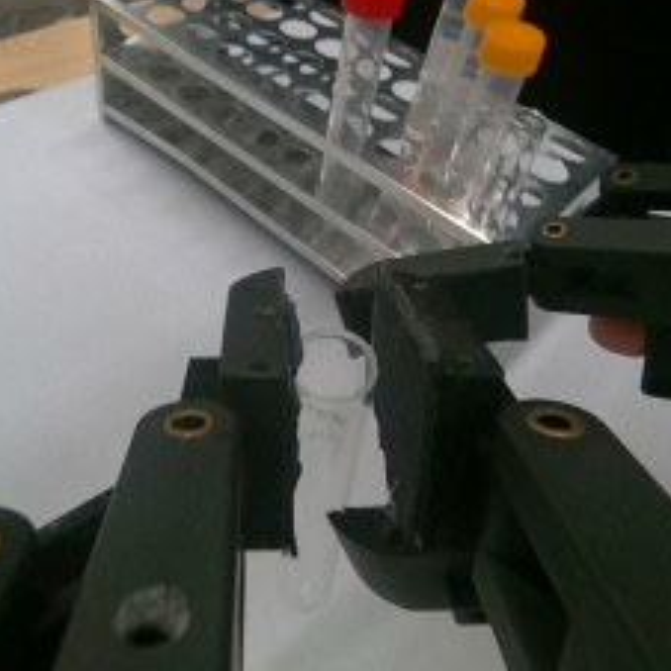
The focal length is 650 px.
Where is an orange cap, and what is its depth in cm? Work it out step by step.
Pixel: (512, 51)
Opposite edges: (479, 48), (541, 48)
Size in the image = 541 - 479 = 62 px
Real size: about 2.1 cm
Distance from the camera = focal length * real size / size in the image = 650 * 2.1 / 62 = 22.0 cm
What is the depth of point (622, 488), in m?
0.060
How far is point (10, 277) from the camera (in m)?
0.287
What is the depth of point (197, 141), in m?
0.334
